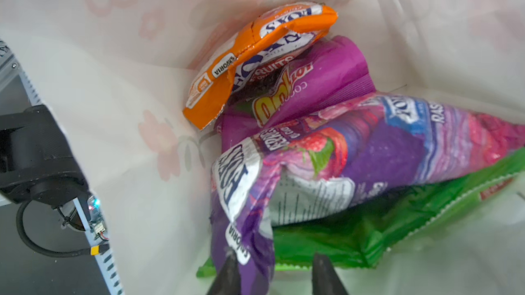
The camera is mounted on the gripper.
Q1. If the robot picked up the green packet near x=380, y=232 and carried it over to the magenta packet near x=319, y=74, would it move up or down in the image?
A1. Up

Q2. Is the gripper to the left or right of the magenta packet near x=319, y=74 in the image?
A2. Left

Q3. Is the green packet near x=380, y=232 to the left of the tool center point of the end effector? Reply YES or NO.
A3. NO

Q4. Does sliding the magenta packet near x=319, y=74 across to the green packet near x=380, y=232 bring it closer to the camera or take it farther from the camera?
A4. Closer

